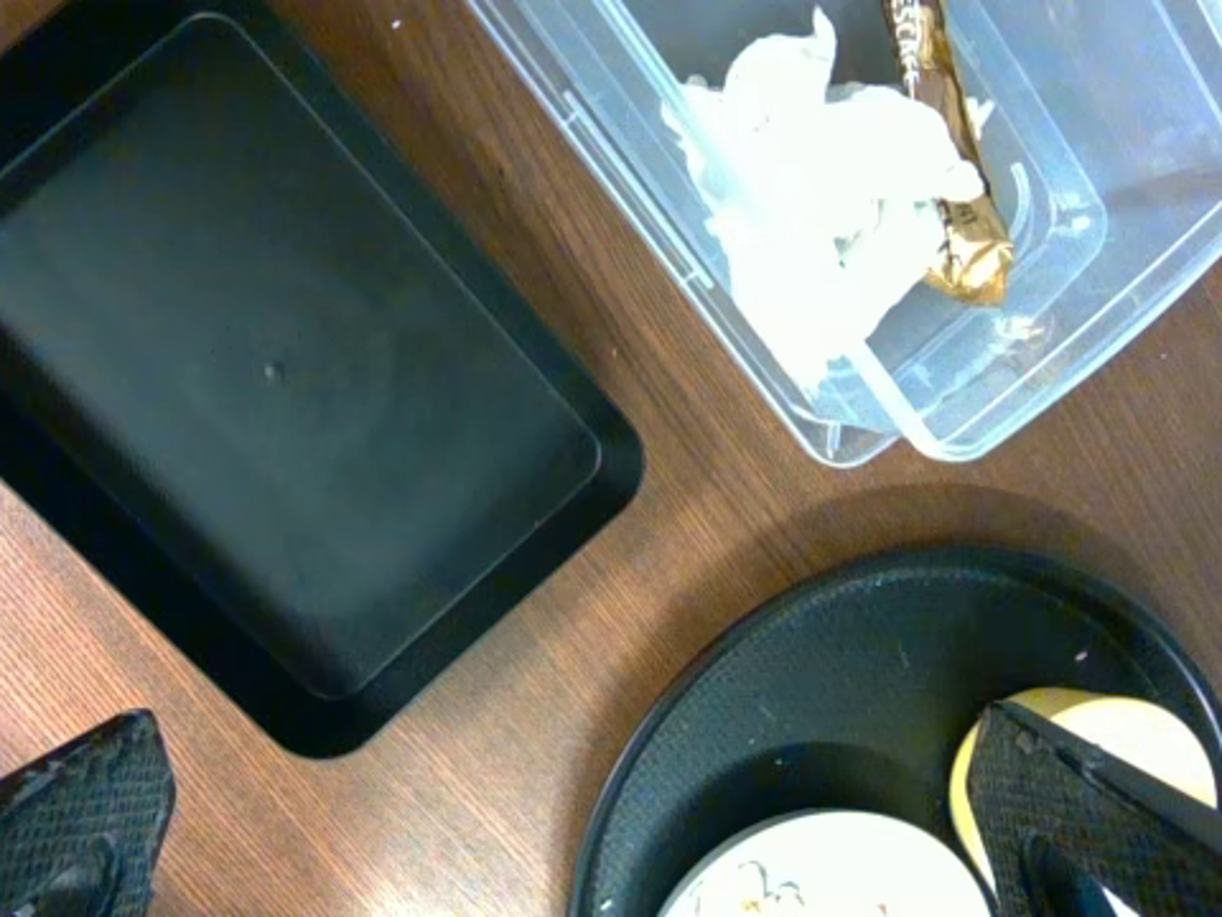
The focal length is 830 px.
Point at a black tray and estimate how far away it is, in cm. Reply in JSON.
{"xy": [143, 258], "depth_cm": 33.3}
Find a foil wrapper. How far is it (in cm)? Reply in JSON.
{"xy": [968, 271], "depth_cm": 36.6}
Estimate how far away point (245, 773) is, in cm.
35.7
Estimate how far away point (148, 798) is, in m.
0.091
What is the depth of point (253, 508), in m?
0.349
